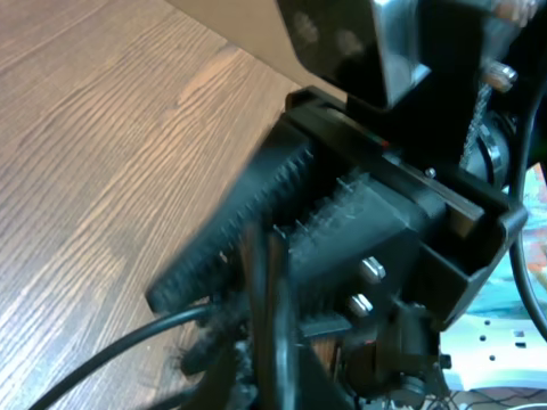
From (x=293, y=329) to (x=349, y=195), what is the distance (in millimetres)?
50

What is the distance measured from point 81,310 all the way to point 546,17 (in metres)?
0.438

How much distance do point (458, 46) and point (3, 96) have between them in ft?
1.869

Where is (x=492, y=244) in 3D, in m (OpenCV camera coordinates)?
(0.066, 0.012, 0.111)

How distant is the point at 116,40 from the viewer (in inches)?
24.98

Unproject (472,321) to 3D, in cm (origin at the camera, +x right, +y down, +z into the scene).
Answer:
(19.5, 11.5, 36.1)

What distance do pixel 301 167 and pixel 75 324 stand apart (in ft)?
1.185

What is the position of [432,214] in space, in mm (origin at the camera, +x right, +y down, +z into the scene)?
(48, 3, 110)

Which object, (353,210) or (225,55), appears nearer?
(353,210)

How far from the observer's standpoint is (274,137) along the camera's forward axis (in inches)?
5.44

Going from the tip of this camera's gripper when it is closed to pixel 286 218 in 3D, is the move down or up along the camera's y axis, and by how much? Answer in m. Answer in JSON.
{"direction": "up", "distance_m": 0.029}

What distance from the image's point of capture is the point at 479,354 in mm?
339

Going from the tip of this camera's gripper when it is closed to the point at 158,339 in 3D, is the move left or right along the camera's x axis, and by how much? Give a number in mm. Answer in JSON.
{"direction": "left", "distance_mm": 127}

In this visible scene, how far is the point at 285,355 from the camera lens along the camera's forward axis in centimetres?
7.1

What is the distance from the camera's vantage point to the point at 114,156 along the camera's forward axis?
0.511 m

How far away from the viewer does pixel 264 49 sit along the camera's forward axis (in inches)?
30.72

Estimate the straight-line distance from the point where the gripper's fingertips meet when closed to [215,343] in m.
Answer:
0.022

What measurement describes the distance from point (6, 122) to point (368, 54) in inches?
20.55

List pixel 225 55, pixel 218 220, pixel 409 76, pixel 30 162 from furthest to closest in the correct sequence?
pixel 225 55
pixel 30 162
pixel 218 220
pixel 409 76

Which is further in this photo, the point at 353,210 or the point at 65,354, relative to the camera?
the point at 65,354

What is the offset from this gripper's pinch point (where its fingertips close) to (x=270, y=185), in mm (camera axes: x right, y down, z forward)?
(0, -41, 30)

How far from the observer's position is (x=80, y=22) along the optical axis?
618mm

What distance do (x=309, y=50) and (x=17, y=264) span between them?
0.408 meters

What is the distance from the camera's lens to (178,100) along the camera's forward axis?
2.044ft

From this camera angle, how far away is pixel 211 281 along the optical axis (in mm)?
120

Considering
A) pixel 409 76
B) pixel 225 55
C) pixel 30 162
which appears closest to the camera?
pixel 409 76

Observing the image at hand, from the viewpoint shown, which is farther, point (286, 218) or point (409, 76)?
point (286, 218)
